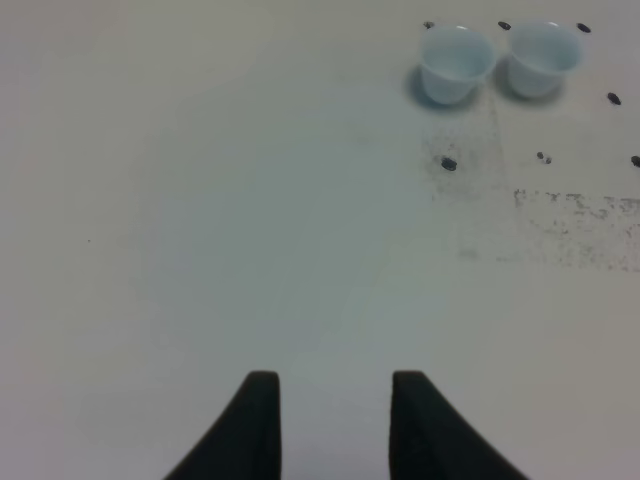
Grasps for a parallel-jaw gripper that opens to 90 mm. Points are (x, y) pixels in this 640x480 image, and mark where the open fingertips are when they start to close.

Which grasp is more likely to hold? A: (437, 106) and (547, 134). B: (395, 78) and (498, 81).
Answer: B

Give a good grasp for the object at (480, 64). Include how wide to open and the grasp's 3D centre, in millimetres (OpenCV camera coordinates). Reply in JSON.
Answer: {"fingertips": [[397, 65], [497, 96]], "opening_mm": 78, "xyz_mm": [92, -124, 463]}

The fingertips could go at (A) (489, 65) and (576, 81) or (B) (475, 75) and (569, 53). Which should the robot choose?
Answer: A

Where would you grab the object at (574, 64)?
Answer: [[485, 54], [581, 94]]

